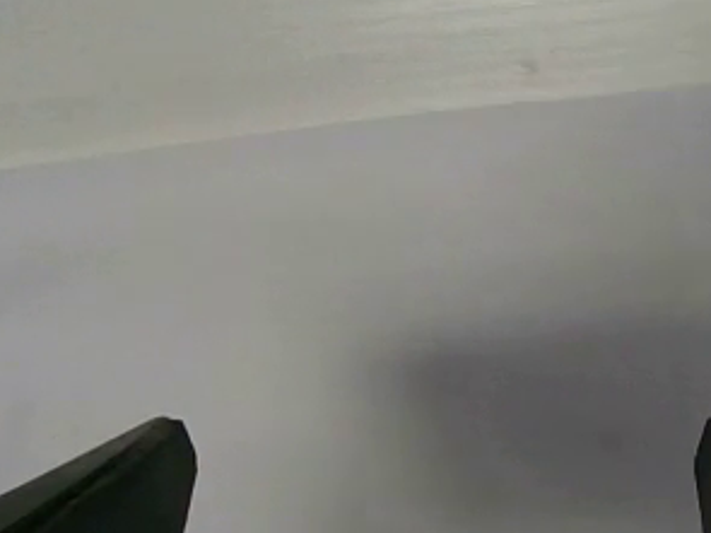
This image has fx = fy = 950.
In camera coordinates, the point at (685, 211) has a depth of 17.3 centimetres.
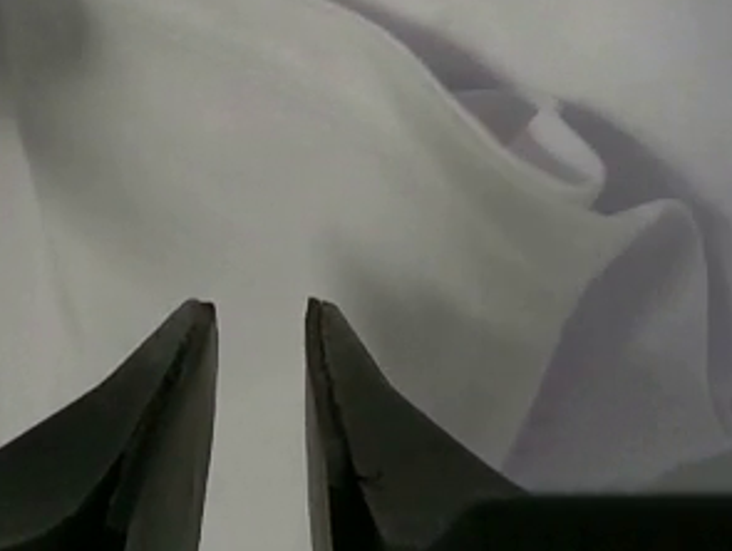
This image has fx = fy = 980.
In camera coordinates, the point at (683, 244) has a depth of 16.9 centimetres.
